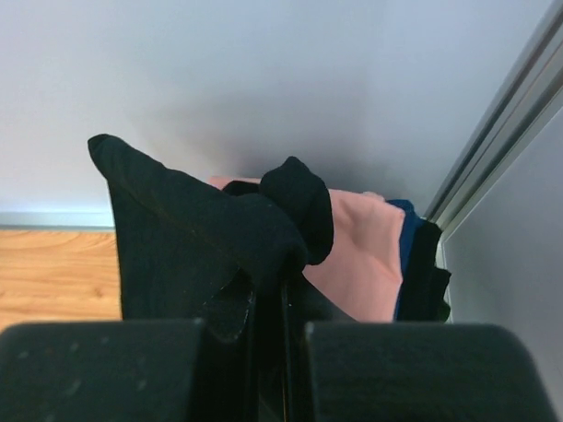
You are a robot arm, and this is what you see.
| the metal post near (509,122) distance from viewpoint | 278 millimeters |
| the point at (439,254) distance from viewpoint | 438 millimeters |
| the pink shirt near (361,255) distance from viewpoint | 323 millimeters |
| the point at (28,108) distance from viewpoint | 325 millimeters |
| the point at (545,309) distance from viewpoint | 254 millimeters |
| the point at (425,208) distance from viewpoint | 448 millimeters |
